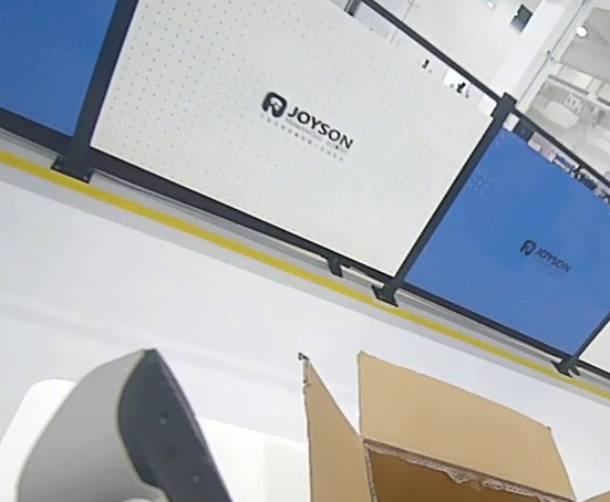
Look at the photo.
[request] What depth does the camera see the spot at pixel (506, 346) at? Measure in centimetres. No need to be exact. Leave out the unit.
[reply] 314
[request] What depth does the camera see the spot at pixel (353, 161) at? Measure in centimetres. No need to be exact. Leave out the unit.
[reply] 253
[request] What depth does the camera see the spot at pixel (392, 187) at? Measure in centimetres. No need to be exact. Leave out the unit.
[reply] 260
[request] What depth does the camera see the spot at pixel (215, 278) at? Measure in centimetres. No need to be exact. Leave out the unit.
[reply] 223
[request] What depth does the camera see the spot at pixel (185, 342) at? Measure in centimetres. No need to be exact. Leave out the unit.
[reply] 181
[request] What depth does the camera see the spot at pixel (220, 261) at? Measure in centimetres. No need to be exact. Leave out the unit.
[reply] 237
